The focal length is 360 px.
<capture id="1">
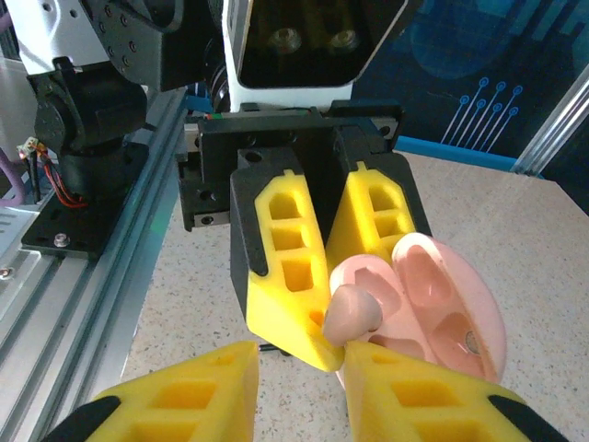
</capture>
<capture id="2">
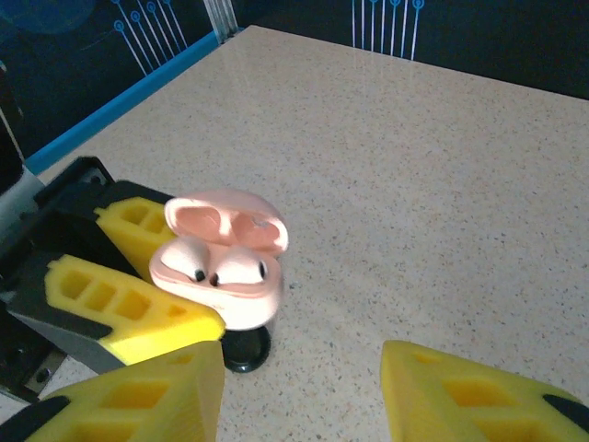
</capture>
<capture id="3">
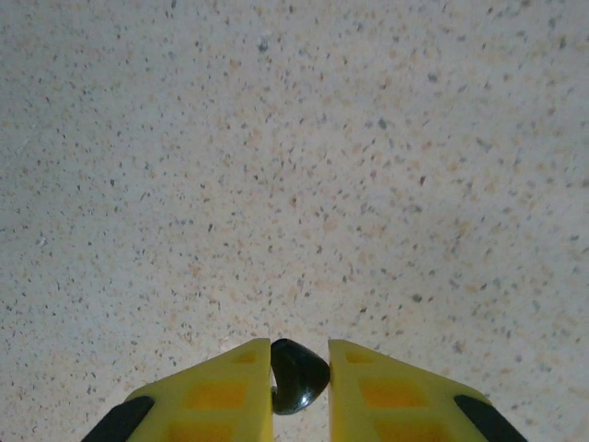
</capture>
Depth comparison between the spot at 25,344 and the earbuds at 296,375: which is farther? The spot at 25,344 is the more distant one.
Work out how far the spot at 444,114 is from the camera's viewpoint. 0.145 m, roughly.
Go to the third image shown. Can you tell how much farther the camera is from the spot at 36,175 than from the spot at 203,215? Depth difference is 0.048 m.
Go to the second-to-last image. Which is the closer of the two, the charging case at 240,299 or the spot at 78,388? It's the spot at 78,388.
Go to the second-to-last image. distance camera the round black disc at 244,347 Looks like 0.319 m.
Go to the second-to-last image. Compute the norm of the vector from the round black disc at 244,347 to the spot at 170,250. I'd say 0.219 m.
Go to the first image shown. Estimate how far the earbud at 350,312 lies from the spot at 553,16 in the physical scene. It's about 0.761 m.
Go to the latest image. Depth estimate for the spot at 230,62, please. Depth: 0.182 m.
